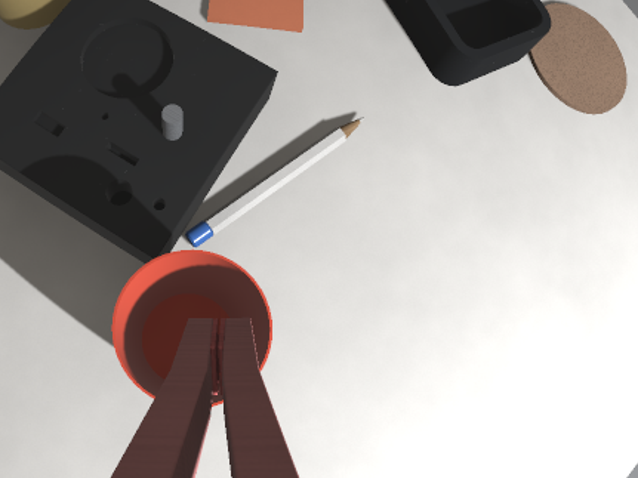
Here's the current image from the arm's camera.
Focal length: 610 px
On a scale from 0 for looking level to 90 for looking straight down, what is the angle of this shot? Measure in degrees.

72

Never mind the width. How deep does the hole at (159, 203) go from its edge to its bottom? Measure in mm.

9

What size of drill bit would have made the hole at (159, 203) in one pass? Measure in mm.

6

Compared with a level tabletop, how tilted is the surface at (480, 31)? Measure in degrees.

0

